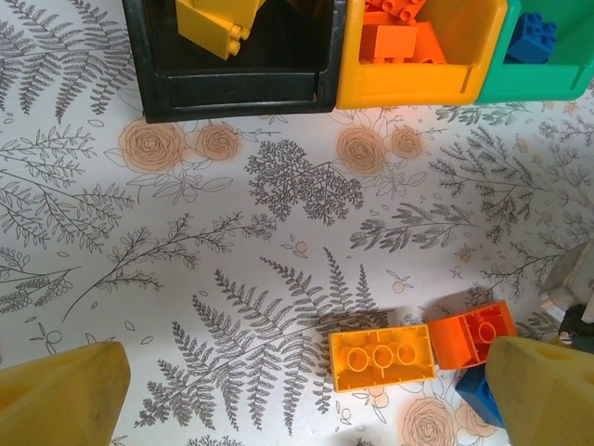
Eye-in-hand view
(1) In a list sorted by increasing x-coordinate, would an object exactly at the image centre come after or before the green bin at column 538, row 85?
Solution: before
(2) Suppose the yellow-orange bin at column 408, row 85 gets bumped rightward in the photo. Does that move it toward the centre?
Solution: no
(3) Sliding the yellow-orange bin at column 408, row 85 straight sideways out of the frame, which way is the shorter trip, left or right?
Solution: right
